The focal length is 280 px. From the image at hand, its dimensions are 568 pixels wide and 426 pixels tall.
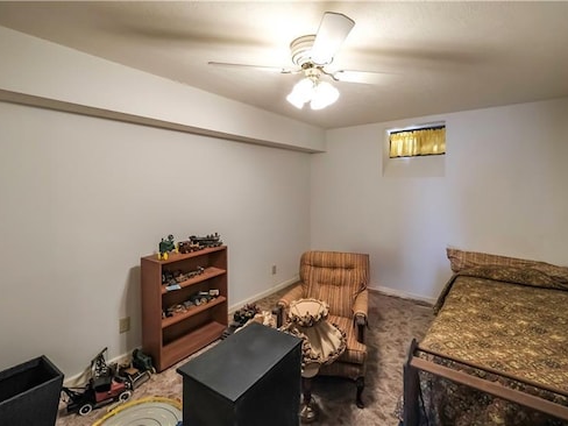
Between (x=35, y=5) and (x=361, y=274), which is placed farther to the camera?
(x=361, y=274)

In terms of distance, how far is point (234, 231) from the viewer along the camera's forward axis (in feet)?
11.2

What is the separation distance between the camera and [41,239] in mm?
2115

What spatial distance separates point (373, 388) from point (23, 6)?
3134 mm

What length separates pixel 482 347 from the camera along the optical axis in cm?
158

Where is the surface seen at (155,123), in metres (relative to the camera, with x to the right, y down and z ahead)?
(-1.10, -0.78, 2.58)

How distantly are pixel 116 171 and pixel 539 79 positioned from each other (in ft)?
11.8

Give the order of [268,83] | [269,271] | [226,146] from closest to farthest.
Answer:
[268,83], [226,146], [269,271]

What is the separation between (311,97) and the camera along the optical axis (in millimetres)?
1784

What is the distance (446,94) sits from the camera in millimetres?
2586

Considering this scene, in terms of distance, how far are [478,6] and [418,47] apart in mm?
427

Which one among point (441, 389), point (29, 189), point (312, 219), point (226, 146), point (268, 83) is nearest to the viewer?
point (441, 389)

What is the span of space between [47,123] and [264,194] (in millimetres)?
2211

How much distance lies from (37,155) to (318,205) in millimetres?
3340

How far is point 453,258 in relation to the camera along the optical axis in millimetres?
3098

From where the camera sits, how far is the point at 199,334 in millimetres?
2837

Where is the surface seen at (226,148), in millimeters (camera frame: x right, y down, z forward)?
(-631, -738, 3290)

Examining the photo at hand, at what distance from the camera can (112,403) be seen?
2.09m

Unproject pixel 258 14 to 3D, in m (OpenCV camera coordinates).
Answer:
(-0.12, -1.04, 1.50)

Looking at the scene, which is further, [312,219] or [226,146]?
[312,219]

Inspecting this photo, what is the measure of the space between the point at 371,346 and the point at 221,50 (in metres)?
2.74

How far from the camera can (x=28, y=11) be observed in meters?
1.60

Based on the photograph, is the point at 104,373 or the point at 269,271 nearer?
the point at 104,373
